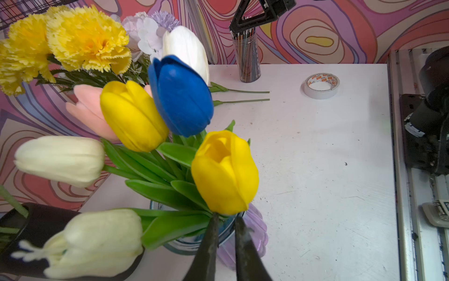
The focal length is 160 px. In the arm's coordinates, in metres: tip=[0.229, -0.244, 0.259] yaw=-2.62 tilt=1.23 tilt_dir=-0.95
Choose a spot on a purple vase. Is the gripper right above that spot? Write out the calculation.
Purple vase: pixel (257, 233)
Where the gripper would land: (263, 270)
Offset right in the image ≈ 0.005 m, after correcting for the viewing angle (in raw pixels, the point is left of the landing spot)
Offset up in the image ≈ 0.032 m
Image right, in the arm's axes = (cos(yaw), sin(yaw)) = (cos(-2.62), sin(-2.62)) = (-0.867, -0.498)
Image up, in the arm's axes = (-sin(yaw), cos(yaw)) = (0.498, -0.867)
Move = offset right × image right + offset up × image up = 0.005 × (-0.867, -0.498) + 0.032 × (0.498, -0.867) = (0.012, -0.030) m
Goal = tip + move = (0.229, -0.244) + (0.012, -0.030) = (0.241, -0.274) m
Distance to move = √(0.012² + (-0.030)²) = 0.032 m
Lined up (within 0.02 m)? 0.032 ≥ 0.02, so no
